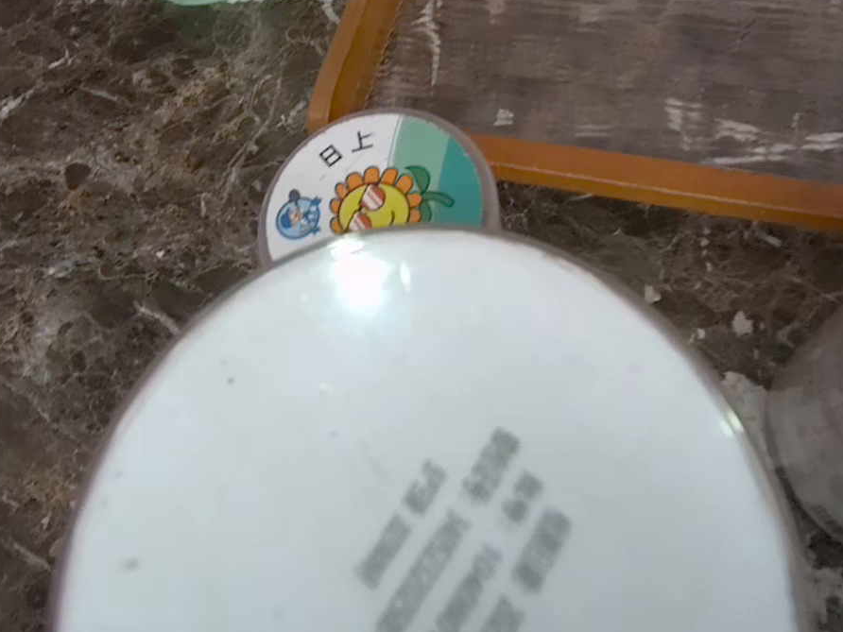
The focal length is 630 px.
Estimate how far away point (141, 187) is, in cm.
34.4
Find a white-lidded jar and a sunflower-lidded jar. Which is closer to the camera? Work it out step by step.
White-lidded jar: pixel (431, 580), depth: about 6.6 cm
Sunflower-lidded jar: pixel (387, 170), depth: about 22.0 cm
Comparison: 6.6 < 22.0
Closer: white-lidded jar
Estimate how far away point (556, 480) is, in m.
0.068
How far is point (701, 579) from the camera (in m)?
0.063
